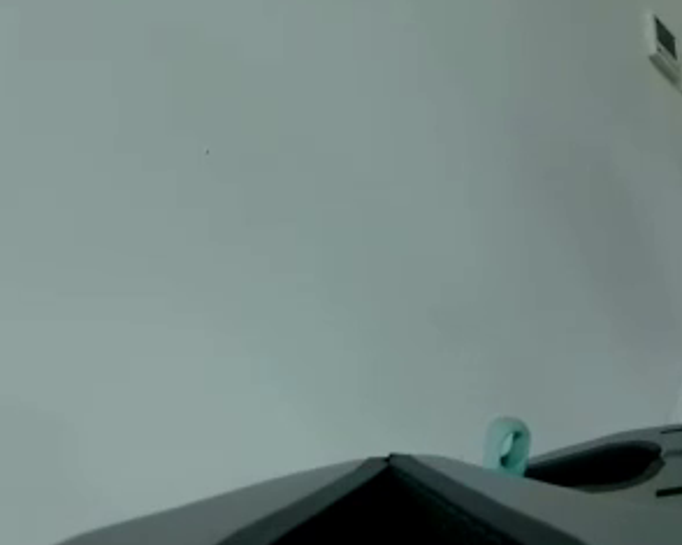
Depth to the surface at (149,469), please. [metres] Round it. Just the number. 0.23
Please report the distance between the lens and the surface at (639,35). [metres] Round it. Just the number. 0.33
Tell me how far into the scene the surface at (592,256) sits, measured from the camera. [metres] Round it. Just the number. 0.32
